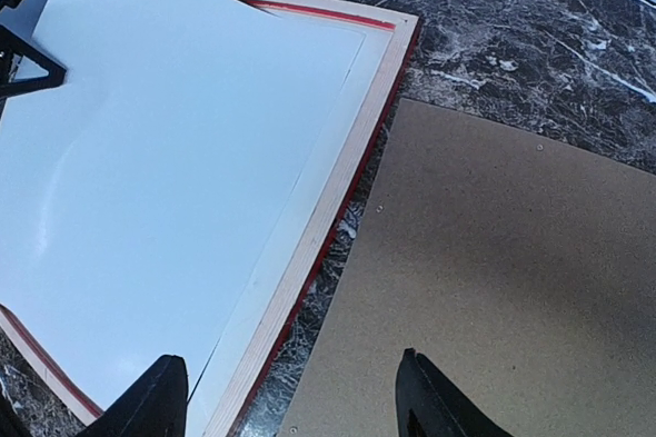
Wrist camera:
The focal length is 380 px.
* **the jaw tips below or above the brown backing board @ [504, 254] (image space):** below
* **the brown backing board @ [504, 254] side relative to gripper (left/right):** right
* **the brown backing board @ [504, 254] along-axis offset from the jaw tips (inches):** 5
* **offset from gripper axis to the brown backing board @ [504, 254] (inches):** right 6, then down 2
